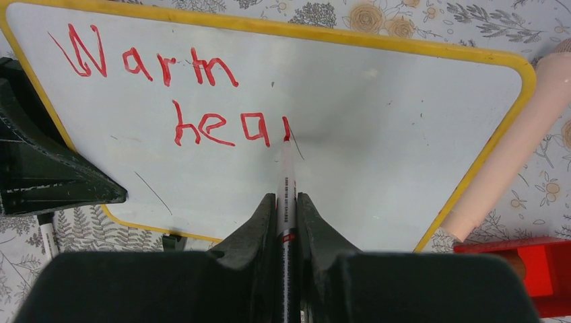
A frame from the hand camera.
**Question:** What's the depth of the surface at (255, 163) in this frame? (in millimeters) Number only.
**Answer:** 214

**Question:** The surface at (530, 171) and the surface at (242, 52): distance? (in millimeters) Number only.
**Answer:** 327

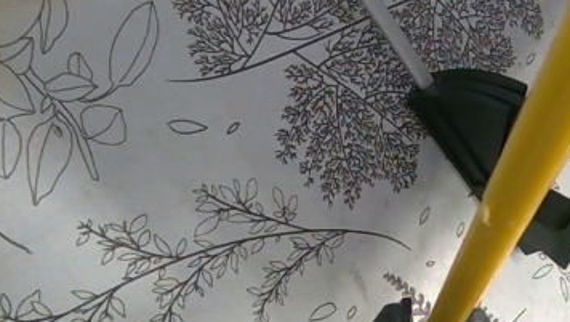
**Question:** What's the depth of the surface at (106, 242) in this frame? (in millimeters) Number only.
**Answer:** 158

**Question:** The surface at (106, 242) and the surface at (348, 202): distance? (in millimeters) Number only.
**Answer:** 63

